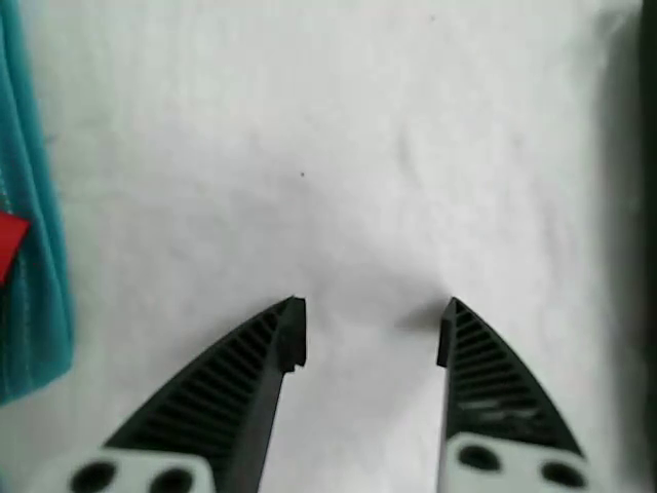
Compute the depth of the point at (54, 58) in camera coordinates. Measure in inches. 5.1
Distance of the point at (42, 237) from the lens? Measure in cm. 13.4
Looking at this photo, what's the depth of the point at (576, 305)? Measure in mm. 141
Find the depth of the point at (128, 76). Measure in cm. 13.1
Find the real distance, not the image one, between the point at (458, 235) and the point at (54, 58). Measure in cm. 12.6
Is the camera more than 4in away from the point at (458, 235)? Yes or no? yes
